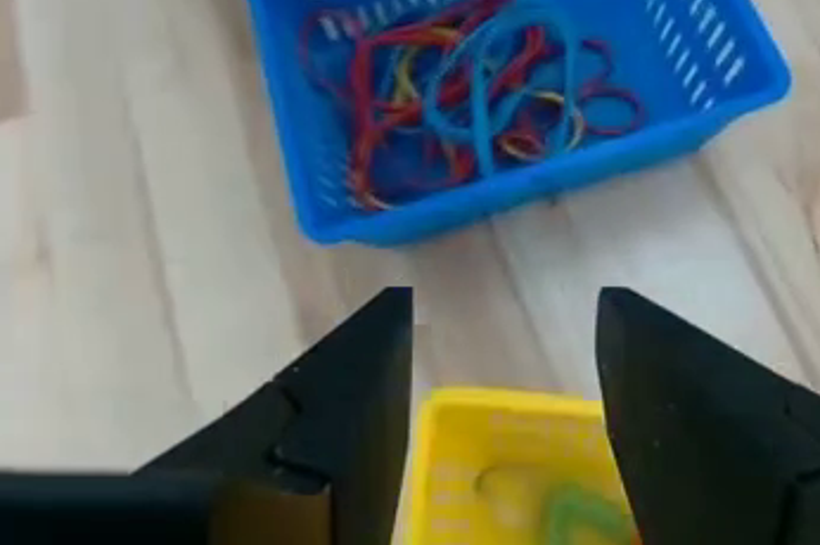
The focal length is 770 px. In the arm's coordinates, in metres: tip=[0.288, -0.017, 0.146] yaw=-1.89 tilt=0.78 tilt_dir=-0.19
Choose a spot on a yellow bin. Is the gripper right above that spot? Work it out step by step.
Yellow bin: pixel (487, 427)
Spot straight below the gripper: (524, 411)
Error right in the picture ≈ -0.012 m
Error up in the picture ≈ -0.002 m
Picture right, in the arm's axes = (cos(yaw), sin(yaw)) = (cos(-1.89), sin(-1.89)) = (-0.314, -0.949)
Picture up, in the arm's axes = (-sin(yaw), cos(yaw)) = (0.949, -0.314)
Move = error right * picture right + error up * picture up = -0.012 * (-0.314, -0.949) + (-0.002) * (0.949, -0.314) = (0.002, 0.012) m
New position = tip + move = (0.288, -0.017) + (0.002, 0.012) = (0.290, -0.005) m
Distance to move = sqrt(0.002^2 + 0.012^2) = 0.012 m
Lined up (within 0.02 m)? 0.012 < 0.02, so yes
